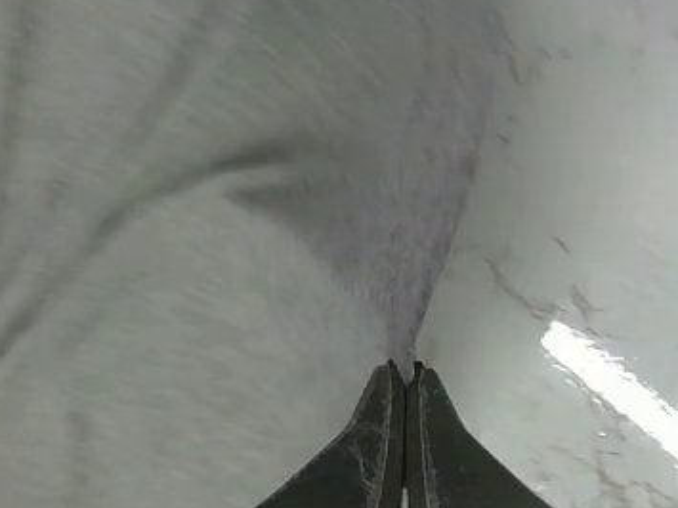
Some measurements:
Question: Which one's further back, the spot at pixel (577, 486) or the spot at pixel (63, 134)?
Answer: The spot at pixel (63, 134)

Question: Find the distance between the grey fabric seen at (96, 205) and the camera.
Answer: Approx. 35.8 centimetres

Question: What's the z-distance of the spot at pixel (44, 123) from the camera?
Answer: Approx. 35.9 centimetres

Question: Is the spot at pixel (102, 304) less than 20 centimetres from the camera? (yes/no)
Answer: No

